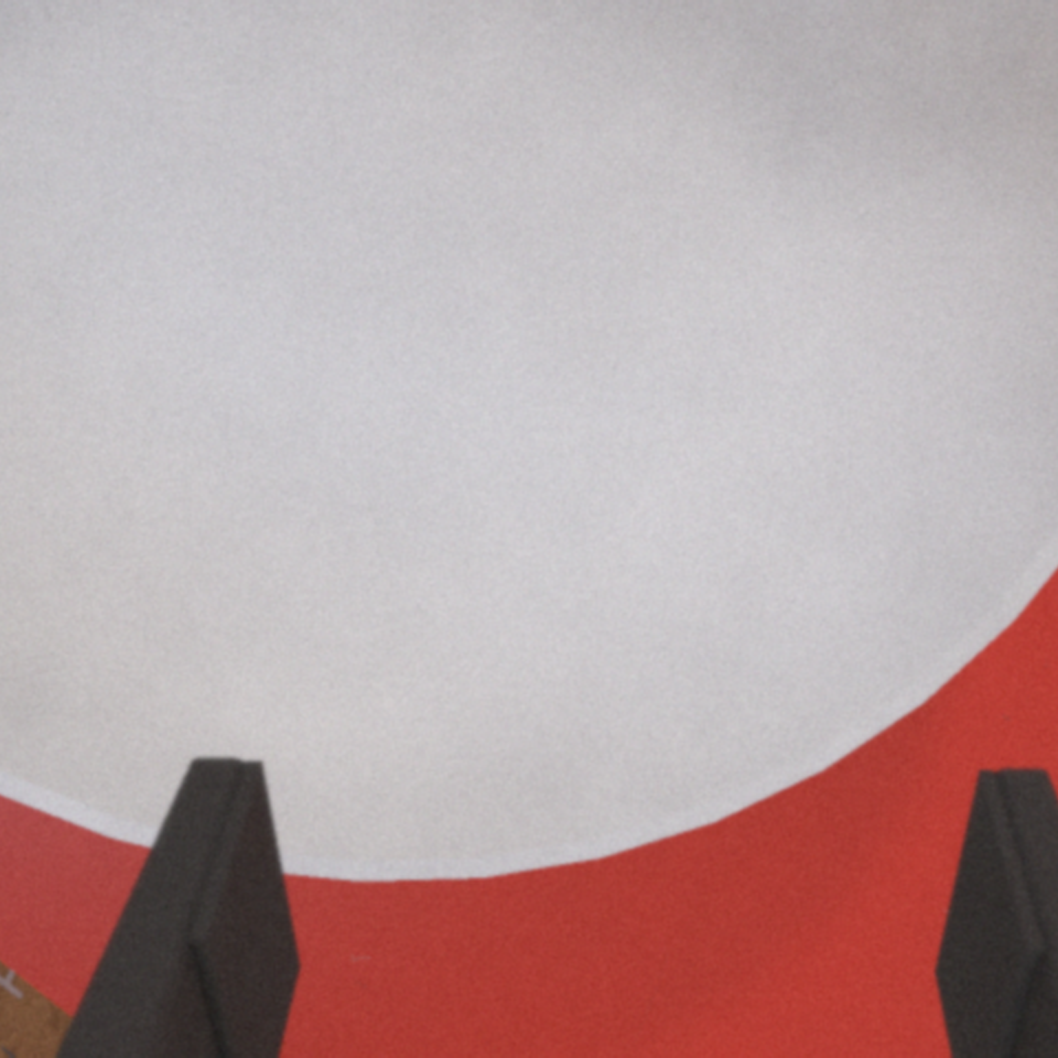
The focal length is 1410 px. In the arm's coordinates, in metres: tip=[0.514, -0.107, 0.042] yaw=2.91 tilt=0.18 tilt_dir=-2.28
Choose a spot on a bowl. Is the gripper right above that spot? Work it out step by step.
Bowl: at (444, 384)
Where the gripper would land: (577, 459)
Gap right in the picture ≈ -0.017 m
Gap up in the picture ≈ 0.010 m
Picture right, in the arm's axes = (cos(yaw), sin(yaw)) = (cos(2.91), sin(2.91)) = (-0.973, 0.230)
Picture up, in the arm's axes = (-sin(yaw), cos(yaw)) = (-0.230, -0.973)
Move = gap right × picture right + gap up × picture up = -0.017 × (-0.973, 0.230) + 0.010 × (-0.230, -0.973) = (0.014, -0.014) m
Target = tip + move = (0.514, -0.107) + (0.014, -0.014) = (0.528, -0.121) m
Distance to move = √(0.014² + (-0.014)²) = 0.01980 m
Lined up (within 0.02 m)? 0.01980 < 0.02, so yes
